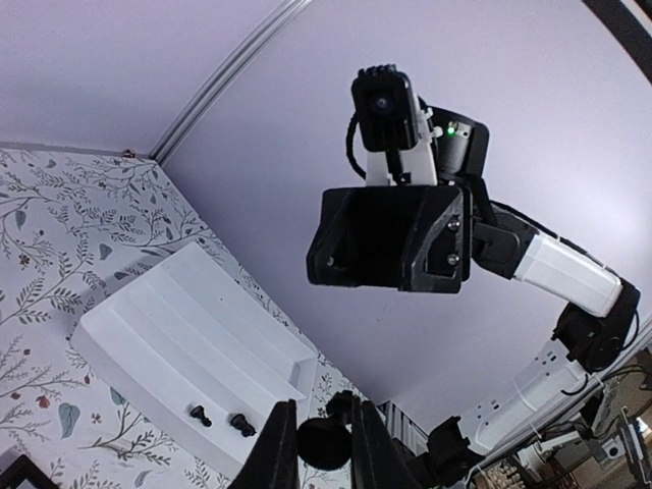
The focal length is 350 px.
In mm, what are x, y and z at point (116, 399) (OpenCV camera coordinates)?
(-189, 147, 257)

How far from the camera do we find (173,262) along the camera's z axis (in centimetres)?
45.3

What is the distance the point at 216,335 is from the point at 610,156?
78.9 cm

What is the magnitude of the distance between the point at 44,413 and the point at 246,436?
21.7 cm

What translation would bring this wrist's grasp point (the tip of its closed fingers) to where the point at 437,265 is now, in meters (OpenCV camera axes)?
(0.067, -0.037, 0.103)

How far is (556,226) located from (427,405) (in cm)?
46.1

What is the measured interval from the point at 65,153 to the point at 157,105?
216 mm

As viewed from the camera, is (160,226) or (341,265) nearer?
(341,265)

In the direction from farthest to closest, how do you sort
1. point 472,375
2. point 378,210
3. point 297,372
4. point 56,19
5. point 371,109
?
point 472,375 → point 297,372 → point 56,19 → point 378,210 → point 371,109

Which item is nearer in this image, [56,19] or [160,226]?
[56,19]

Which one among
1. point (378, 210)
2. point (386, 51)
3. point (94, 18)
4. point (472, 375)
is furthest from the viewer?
point (472, 375)

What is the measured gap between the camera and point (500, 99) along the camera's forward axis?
56.2 centimetres

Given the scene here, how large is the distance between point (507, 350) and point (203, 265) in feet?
2.009

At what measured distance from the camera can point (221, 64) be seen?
0.632 meters

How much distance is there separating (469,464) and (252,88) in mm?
769

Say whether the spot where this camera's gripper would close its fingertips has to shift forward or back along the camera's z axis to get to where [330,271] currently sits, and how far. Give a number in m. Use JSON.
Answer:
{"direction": "forward", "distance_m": 0.089}

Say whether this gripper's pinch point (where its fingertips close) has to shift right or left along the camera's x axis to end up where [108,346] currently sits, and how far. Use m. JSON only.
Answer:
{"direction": "left", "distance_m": 0.206}

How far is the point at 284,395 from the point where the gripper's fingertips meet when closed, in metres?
0.372

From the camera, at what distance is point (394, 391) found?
68.4cm

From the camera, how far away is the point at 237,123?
0.668m

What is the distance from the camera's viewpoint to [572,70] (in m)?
0.520

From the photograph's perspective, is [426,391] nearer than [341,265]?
No

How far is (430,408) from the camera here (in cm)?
67.7

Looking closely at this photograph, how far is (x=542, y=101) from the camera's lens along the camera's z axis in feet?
1.788

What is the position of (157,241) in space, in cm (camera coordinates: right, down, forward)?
(-24.9, 0.4, 48.2)

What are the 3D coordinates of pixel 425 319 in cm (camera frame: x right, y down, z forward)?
(20.1, 15.7, 65.3)

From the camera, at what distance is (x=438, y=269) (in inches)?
7.73
